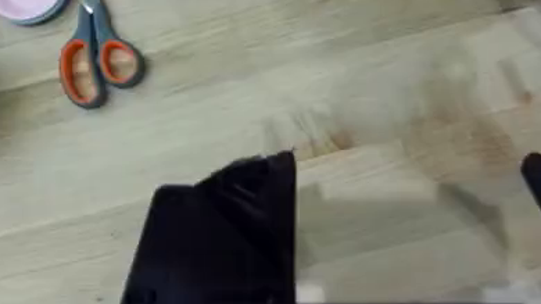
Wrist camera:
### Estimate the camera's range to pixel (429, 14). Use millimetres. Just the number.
464

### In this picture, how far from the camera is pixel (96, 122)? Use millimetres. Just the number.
486

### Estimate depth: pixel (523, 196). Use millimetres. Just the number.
427

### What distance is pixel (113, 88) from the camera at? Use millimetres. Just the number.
490

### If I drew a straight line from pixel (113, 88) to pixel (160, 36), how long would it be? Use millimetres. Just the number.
67

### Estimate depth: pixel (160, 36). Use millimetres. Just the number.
493

